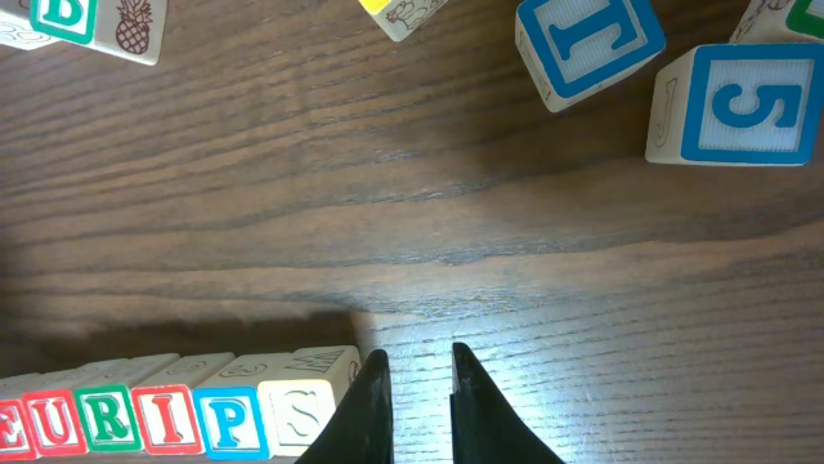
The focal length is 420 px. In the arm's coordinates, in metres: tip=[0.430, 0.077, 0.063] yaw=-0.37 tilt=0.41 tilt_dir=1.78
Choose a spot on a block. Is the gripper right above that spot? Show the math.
Block: pixel (739, 92)
Where the gripper would land: (450, 304)
Offset right in the image ≈ 0.079 m
Offset up in the image ≈ 0.069 m
Image right, in the arm's axes = (cos(yaw), sin(yaw)) = (cos(-0.37), sin(-0.37)) = (0.932, -0.362)
Image up, in the arm's axes = (-sin(yaw), cos(yaw)) = (0.362, 0.932)
Move = offset right · image right + offset up · image up = 0.079 · (0.932, -0.362) + 0.069 · (0.362, 0.932) = (0.099, 0.036) m
Goal = tip + move = (0.430, 0.077) + (0.099, 0.036) = (0.529, 0.113) m
Distance to move = √(0.099² + 0.036²) = 0.105 m
Lined up (within 0.02 m)? 0.105 ≥ 0.02, so no
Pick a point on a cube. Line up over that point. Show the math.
Cube: pixel (116, 26)
Where the gripper would land: (450, 304)
Offset right in the image ≈ -0.124 m
Offset up in the image ≈ 0.105 m
Image right, in the arm's axes = (cos(yaw), sin(yaw)) = (cos(-0.37), sin(-0.37)) = (0.932, -0.362)
Image up, in the arm's axes = (-sin(yaw), cos(yaw)) = (0.362, 0.932)
Move = offset right · image right + offset up · image up = -0.124 · (0.932, -0.362) + 0.105 · (0.362, 0.932) = (-0.078, 0.143) m
Goal = tip + move = (0.430, 0.077) + (-0.078, 0.143) = (0.352, 0.220) m
Distance to move = √((-0.078)² + 0.143²) = 0.163 m
Already lined up (within 0.02 m)? 0.163 ≥ 0.02, so no
